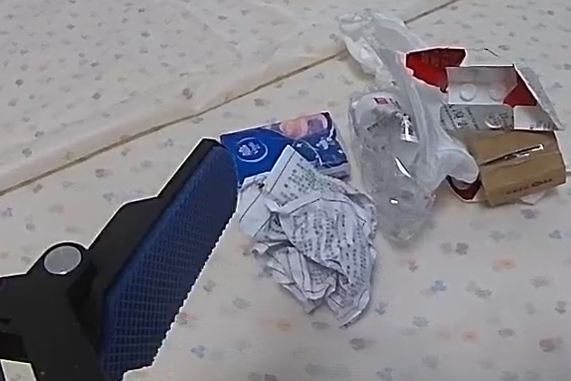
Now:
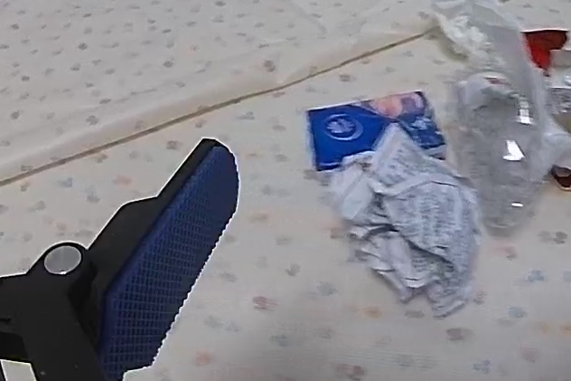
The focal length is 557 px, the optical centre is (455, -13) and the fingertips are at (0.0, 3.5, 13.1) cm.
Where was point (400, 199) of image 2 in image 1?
[294, 217]
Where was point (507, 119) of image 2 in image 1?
[393, 138]
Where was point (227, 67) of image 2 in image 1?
[149, 97]
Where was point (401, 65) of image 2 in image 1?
[313, 87]
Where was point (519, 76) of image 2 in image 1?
[406, 95]
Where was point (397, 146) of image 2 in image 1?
[291, 166]
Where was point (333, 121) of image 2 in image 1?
[244, 144]
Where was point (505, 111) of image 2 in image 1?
[392, 130]
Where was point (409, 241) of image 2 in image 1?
[305, 255]
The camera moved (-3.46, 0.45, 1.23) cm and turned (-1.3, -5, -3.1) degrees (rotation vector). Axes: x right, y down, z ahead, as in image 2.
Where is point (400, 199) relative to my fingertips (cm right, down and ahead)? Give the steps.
Match in image 1: (294, 217)
Lens distortion: too large to triangulate
Depth ≈ 23.0 cm
Right of the camera ≈ -2.4 cm
Down from the camera ≈ 9.3 cm
Offset = (right, down, depth) − fingertips = (-2.4, 9.3, 23.0) − (0.0, 3.5, 13.1) = (-2.4, 5.8, 9.9) cm
Between the fingers? no
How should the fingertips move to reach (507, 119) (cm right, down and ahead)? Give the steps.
Match in image 1: (393, 138)
Lens distortion: small
Corrected for the turn = (393, 138) rotated by (1.3, 5, 3.1) degrees = (434, 121)
Parallax in x = 434 − 507 = -73 px
Pixels from centre = 434 − 455 = -21 px
Depth = (focal length × move right − pixels from centre × move ahead) / parallax = (557 × (-3.46) − (-21) × 1.23) / (-73) = (-1927.22 − (-25.83)) / (-73) = -1901.39 / (-73) = 26.0 cm
Right of the camera ≈ 2.5 cm
Down from the camera ≈ 6.3 cm
Offset = (right, down, depth) − fingertips = (2.5, 6.3, 26.0) − (0.0, 3.5, 13.1) = (2.5, 2.8, 12.9) cm
Between the fingers? no
